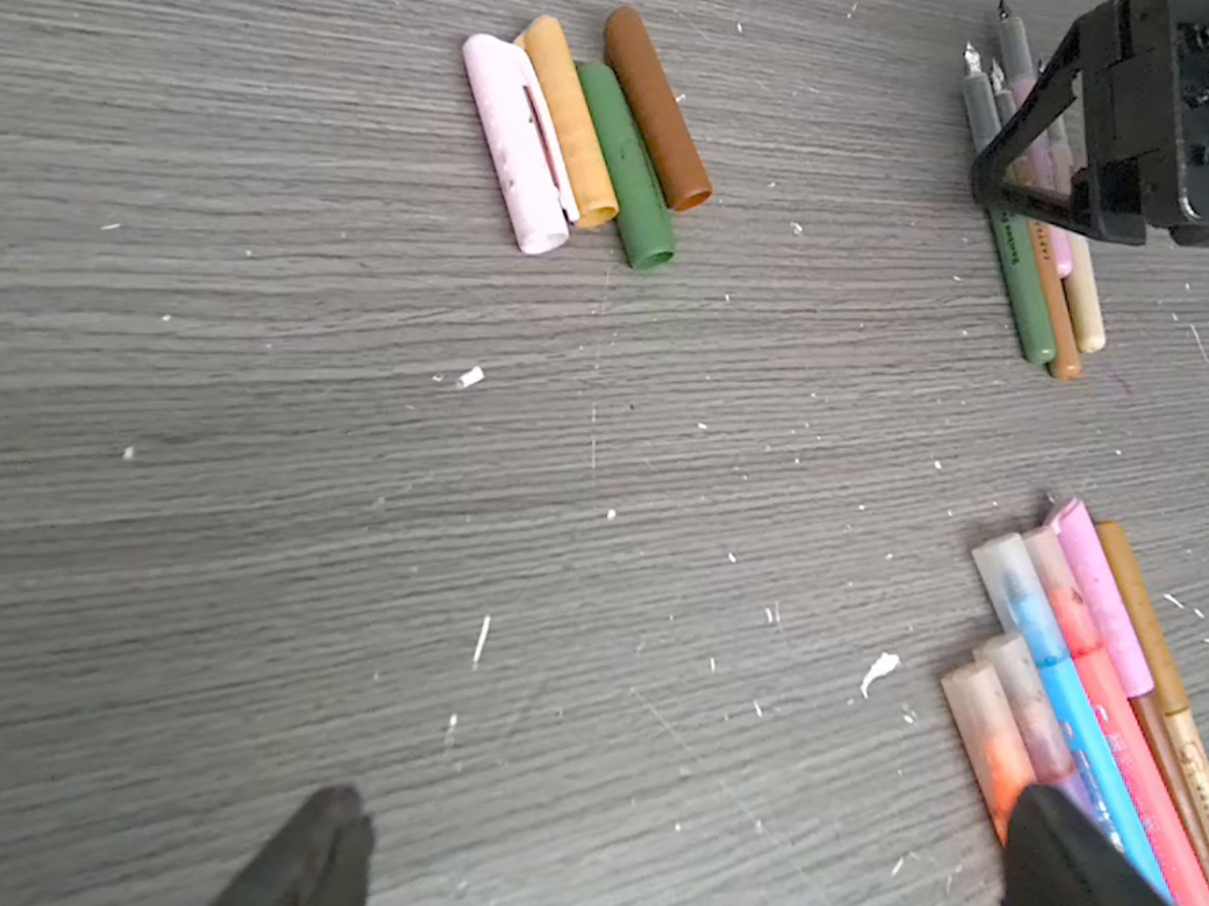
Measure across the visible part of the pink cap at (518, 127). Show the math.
Real size: about 5.9 cm
Edges: (490, 35), (554, 247)
Size in pixels = sqrt((554 - 490)^2 + (247 - 35)^2) = 221 px
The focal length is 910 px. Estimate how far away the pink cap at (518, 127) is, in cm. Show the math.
Distance from the camera = focal length * real size / size in pixels = 910 * 5.9 / 221 = 24.3 cm
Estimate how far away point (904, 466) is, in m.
0.283
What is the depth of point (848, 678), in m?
0.248
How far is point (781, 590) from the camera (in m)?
0.247
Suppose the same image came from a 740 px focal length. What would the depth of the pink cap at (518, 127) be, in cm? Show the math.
Distance from the camera = focal length * real size / size in pixels = 740 * 5.9 / 221 = 19.8 cm
